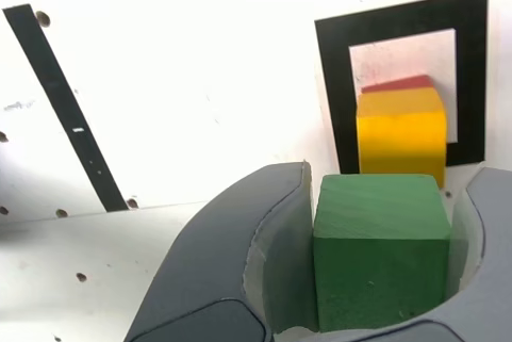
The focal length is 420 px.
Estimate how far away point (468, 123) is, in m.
0.265
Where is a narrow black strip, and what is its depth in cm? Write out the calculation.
Location: (21, 18)
Opposite edges: (16, 7), (117, 210)
Span in the image = √((117 - 16)² + (210 - 7)²) = 227 px
True span ≈ 14.9 cm
Distance = focal length × true span / span in the image = 420 × 14.9 / 227 = 27.6 cm
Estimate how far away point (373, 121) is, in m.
0.189
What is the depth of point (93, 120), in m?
0.290
